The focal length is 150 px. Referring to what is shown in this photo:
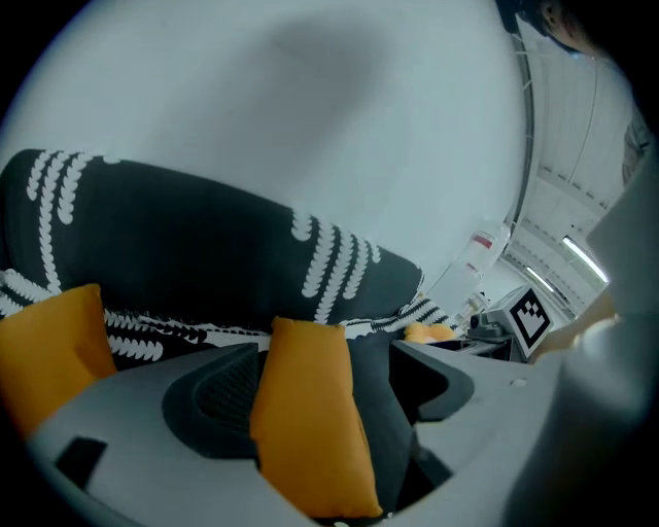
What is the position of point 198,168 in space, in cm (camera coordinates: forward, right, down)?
(20.9, -23.7, -17.9)

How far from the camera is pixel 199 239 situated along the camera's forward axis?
225mm

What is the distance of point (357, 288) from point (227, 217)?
387 millimetres

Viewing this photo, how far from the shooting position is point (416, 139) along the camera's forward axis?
1.156 feet

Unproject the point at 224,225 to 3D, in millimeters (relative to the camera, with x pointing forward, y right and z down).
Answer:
(244, -183, -72)

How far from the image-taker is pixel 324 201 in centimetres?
36.6

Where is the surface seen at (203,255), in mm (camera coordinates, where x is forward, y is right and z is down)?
(235, -221, -19)

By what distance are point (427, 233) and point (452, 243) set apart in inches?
17.18

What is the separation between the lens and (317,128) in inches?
10.15

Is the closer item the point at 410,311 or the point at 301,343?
the point at 301,343

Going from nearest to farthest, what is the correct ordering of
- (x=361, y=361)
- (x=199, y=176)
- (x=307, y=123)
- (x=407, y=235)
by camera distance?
(x=199, y=176) → (x=307, y=123) → (x=361, y=361) → (x=407, y=235)

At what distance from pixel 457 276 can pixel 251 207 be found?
1.436 m

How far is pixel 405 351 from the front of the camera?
0.082 m

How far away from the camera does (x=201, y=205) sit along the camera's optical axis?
214 millimetres

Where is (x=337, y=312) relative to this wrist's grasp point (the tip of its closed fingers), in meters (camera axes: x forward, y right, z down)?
(0.356, 0.018, 0.087)

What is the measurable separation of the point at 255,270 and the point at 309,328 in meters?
0.161

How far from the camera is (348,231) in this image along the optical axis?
44.6 cm

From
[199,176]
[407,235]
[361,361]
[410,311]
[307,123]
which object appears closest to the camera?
[199,176]

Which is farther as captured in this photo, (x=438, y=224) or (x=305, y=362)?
(x=438, y=224)

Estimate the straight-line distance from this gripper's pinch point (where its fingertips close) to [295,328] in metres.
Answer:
0.218

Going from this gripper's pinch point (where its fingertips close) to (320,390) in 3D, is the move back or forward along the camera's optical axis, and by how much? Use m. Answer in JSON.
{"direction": "forward", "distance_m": 0.091}

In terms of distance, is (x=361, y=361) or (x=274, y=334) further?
(x=361, y=361)

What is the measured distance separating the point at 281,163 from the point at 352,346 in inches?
21.17

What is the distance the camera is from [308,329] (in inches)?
12.09

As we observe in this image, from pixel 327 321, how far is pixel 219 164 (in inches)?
18.48

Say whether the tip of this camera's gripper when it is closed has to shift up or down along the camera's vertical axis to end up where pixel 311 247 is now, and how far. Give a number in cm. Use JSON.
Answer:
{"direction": "up", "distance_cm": 9.5}

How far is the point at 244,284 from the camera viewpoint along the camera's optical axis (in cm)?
29.2
